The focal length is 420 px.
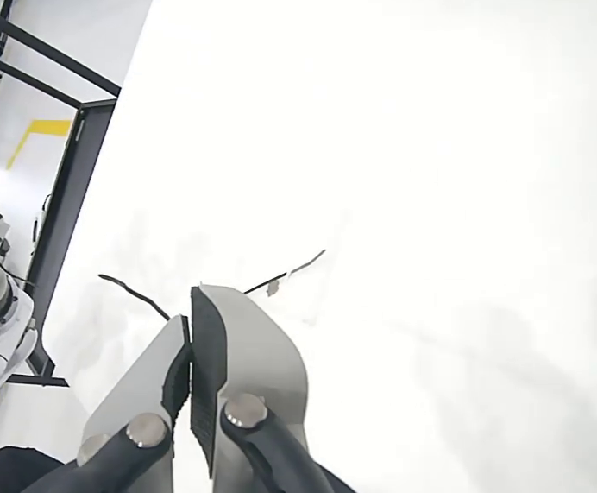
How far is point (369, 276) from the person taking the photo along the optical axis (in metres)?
0.301

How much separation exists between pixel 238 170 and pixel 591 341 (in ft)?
0.980

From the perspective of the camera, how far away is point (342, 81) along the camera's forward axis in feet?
1.195

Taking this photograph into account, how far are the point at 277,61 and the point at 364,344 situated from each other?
0.288 metres

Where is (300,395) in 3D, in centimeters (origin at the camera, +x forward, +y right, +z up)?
(8.9, 0.0, -3.2)

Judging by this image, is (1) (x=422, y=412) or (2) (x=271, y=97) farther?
(2) (x=271, y=97)

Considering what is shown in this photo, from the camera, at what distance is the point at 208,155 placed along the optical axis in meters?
0.444

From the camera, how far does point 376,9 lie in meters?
0.366

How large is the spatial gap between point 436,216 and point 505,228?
0.040 metres

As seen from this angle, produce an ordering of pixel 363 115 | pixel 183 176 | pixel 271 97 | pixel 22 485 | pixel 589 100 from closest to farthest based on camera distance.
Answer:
pixel 589 100
pixel 363 115
pixel 271 97
pixel 183 176
pixel 22 485

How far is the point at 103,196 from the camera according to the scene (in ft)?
1.833

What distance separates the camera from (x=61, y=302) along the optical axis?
0.561m

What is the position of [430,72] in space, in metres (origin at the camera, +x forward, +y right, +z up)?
(0.318, 0.090, 0.121)

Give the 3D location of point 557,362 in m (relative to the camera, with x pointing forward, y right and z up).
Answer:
(0.227, 0.128, -0.058)

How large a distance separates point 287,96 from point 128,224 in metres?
0.253

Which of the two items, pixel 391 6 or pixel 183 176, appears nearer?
pixel 391 6

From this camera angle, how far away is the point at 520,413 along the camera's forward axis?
0.229m

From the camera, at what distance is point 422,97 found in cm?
31.6

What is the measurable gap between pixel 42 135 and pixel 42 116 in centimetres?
19.6

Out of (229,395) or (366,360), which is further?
(366,360)

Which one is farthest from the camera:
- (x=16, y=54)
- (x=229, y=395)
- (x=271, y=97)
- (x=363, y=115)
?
(x=16, y=54)

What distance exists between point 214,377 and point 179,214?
1.228 feet

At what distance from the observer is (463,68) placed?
303 millimetres
